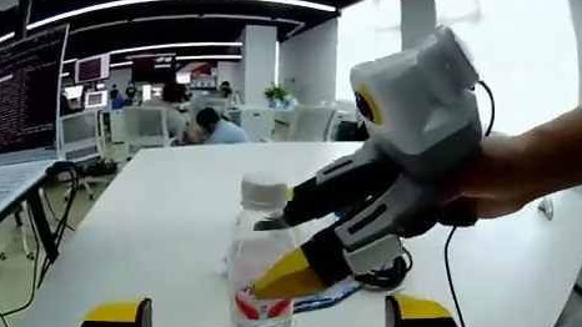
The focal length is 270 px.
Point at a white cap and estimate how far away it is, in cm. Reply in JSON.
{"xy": [264, 192], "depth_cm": 17.5}
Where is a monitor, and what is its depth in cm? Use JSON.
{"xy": [94, 99], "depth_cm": 282.3}
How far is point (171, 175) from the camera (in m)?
0.740
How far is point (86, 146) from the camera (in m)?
2.327
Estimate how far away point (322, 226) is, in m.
0.479
